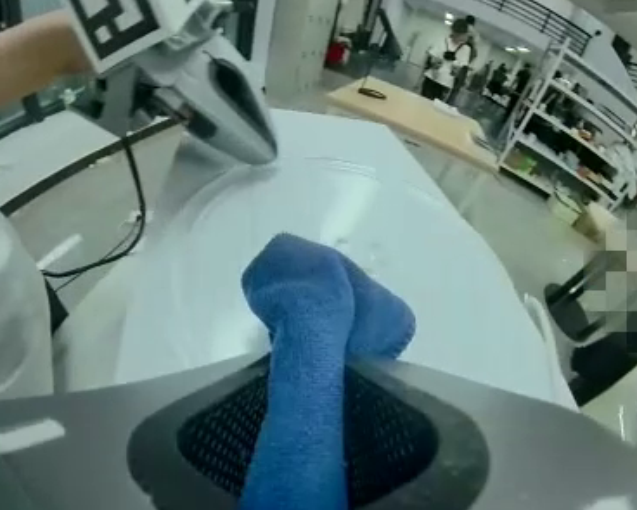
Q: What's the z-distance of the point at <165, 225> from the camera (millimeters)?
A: I'd say 171 millimeters.
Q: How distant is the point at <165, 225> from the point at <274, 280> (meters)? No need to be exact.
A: roughly 0.12 meters
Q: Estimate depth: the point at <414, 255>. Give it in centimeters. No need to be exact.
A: About 19 centimeters.
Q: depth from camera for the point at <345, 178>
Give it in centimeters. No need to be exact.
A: 25 centimeters or so.
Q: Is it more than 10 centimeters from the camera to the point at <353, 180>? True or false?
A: True
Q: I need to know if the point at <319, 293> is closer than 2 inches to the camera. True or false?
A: False
